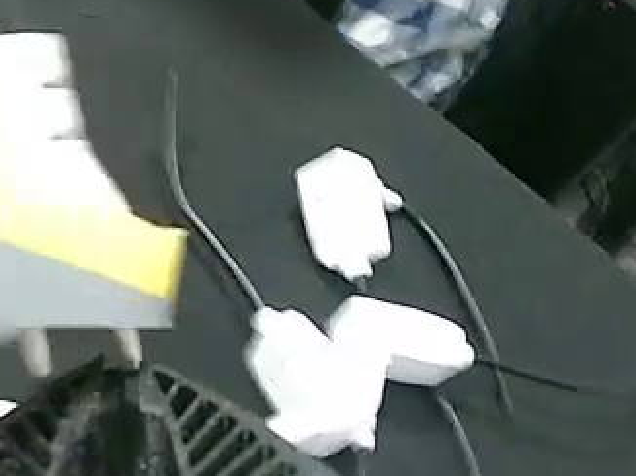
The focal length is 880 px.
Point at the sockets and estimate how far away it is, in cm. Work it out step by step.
Position in the image: (344, 203)
Endpoints: (322, 155), (376, 263)
Size in the image = √((376 − 322)² + (263 − 155)²) = 121 px
Actual size ≈ 5.2 cm
Depth = focal length × actual size ÷ size in the image = 880 × 5.2 ÷ 121 = 37.8 cm
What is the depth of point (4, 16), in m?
0.38
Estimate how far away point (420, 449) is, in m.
0.33
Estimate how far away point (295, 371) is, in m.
0.31
